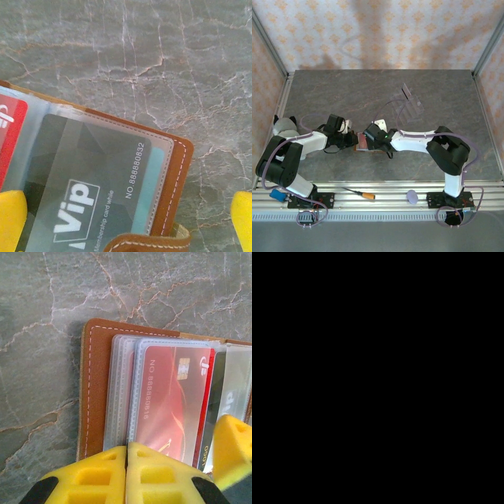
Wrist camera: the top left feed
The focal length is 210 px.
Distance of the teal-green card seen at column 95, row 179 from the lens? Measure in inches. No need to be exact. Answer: I'd estimate 4 in.
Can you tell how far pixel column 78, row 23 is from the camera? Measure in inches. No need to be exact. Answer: 5 in, roughly.
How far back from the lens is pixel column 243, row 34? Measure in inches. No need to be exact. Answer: The camera is 5 in from pixel column 243, row 34.
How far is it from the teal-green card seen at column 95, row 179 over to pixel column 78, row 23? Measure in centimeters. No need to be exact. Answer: Straight line: 9 cm.
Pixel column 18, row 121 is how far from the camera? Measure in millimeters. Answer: Maybe 94 mm.
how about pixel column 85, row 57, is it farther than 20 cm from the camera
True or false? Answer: false
